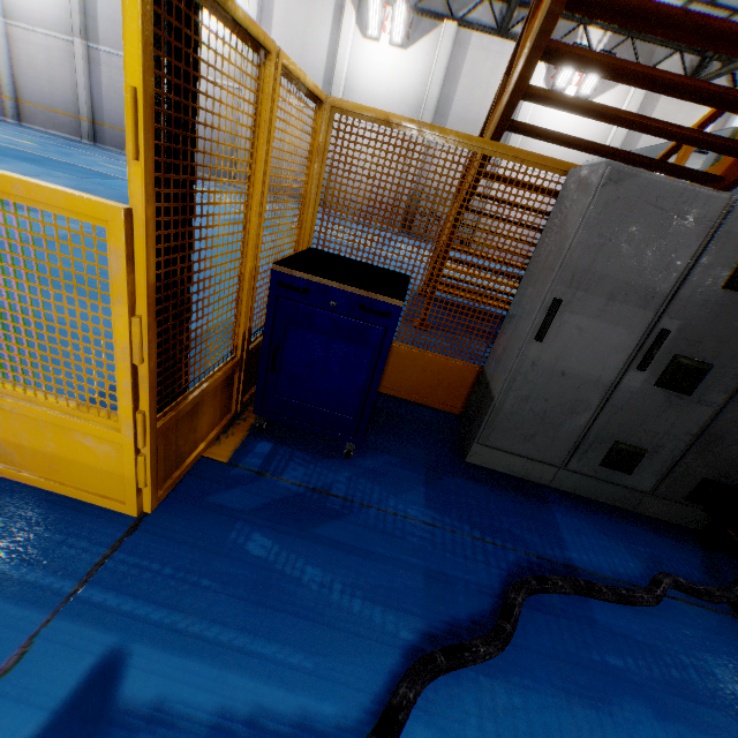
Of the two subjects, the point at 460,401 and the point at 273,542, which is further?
the point at 460,401

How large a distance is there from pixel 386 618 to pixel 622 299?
89.2 inches

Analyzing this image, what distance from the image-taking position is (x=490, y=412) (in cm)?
278

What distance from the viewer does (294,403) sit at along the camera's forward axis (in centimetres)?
253

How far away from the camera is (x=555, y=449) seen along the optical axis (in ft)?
9.19

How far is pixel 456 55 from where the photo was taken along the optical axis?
15141mm

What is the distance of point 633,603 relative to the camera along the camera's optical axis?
213 centimetres

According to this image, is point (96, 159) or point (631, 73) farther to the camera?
point (96, 159)

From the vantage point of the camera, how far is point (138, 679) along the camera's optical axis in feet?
4.42

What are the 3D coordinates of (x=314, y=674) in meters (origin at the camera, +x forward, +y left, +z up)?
(1.49, 0.22, -1.23)

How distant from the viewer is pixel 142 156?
1.20m

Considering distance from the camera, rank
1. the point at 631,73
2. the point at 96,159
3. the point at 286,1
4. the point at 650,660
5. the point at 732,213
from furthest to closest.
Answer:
the point at 286,1, the point at 96,159, the point at 631,73, the point at 732,213, the point at 650,660

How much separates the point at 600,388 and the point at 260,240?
8.11 feet

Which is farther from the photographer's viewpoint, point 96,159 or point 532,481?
point 96,159

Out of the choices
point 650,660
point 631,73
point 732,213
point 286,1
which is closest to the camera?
point 650,660

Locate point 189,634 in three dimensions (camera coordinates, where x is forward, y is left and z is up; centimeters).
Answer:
(150, 73, -108)

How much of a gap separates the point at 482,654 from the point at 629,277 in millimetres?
2203

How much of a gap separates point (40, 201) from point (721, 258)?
327 centimetres

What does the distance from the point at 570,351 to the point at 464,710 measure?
2041mm

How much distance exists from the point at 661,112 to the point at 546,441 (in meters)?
19.5

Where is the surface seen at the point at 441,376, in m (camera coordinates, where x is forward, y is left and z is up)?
(3.53, -0.69, -0.07)

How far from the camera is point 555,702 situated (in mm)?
1617

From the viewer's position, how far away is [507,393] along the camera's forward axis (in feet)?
8.75
